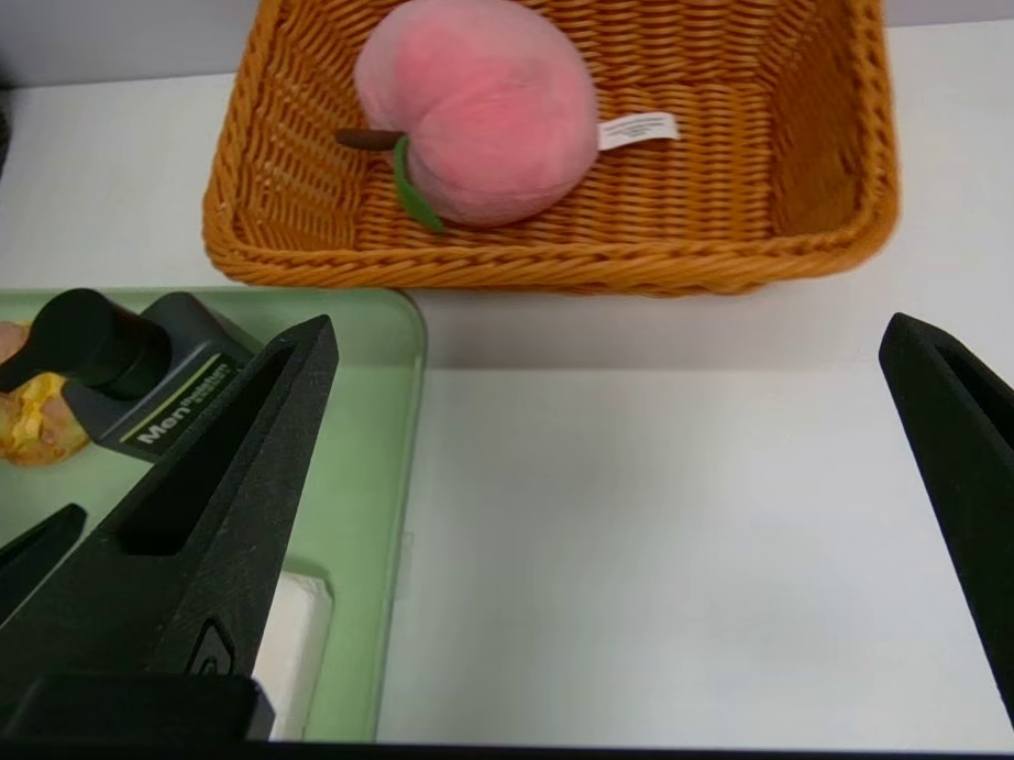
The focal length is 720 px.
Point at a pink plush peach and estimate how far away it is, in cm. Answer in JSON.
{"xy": [480, 112], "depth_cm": 31.0}
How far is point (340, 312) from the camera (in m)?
0.391
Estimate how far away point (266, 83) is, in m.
0.352
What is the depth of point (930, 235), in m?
0.359
